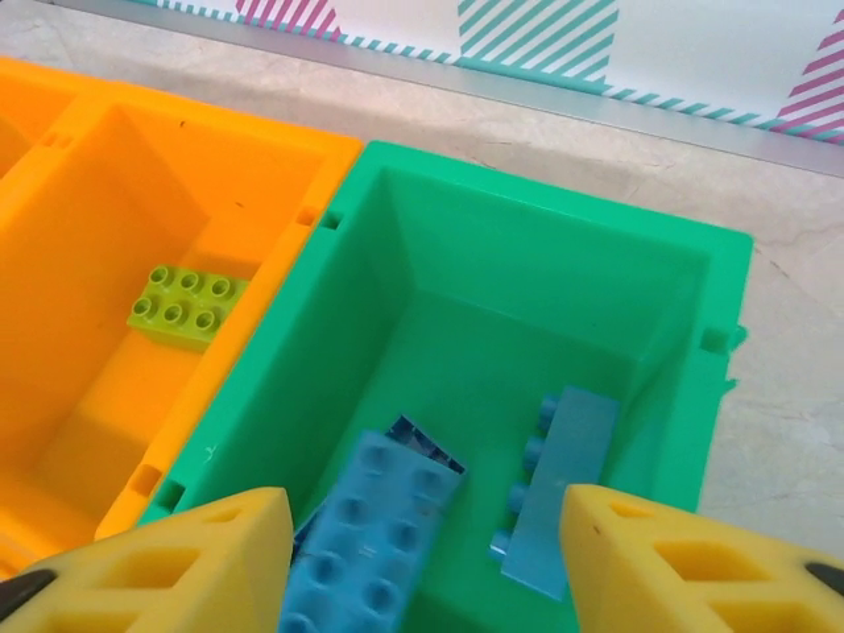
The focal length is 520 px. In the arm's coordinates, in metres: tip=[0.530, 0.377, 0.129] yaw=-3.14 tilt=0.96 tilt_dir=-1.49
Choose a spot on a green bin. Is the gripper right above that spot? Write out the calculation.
Green bin: pixel (528, 198)
Spot straight below the gripper: (458, 556)
Error right in the image ≈ 0.029 m
Error up in the image ≈ 0.092 m
Image right, in the arm's axes = (cos(yaw), sin(yaw)) = (cos(-3.14), sin(-3.14)) = (-1.000, -0.002)
Image up, in the arm's axes = (-sin(yaw), cos(yaw)) = (0.002, -1.000)
Move = error right × image right + error up × image up = 0.029 × (-1.000, -0.002) + 0.092 × (0.002, -1.000) = (-0.029, -0.092) m
New position = tip + move = (0.530, 0.377) + (-0.029, -0.092) = (0.501, 0.285) m
Distance to move = √((-0.029)² + (-0.092)²) = 0.096 m
Lined up (within 0.02 m)? 0.096 ≥ 0.02, so no
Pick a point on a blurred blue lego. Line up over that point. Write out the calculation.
Blurred blue lego: pixel (364, 536)
Spot straight below the gripper: (458, 556)
Error right in the image ≈ -0.024 m
Error up in the image ≈ 0.002 m
Image right, in the arm's axes = (cos(yaw), sin(yaw)) = (cos(-3.14), sin(-3.14)) = (-1.000, -0.002)
Image up, in the arm's axes = (-sin(yaw), cos(yaw)) = (0.002, -1.000)
Move = error right × image right + error up × image up = -0.024 × (-1.000, -0.002) + 0.002 × (0.002, -1.000) = (0.024, -0.002) m
New position = tip + move = (0.530, 0.377) + (0.024, -0.002) = (0.554, 0.375) m
Distance to move = √(0.024² + (-0.002)²) = 0.024 m
Lined up before the move (within 0.02 m)? 0.024 ≥ 0.02, so no
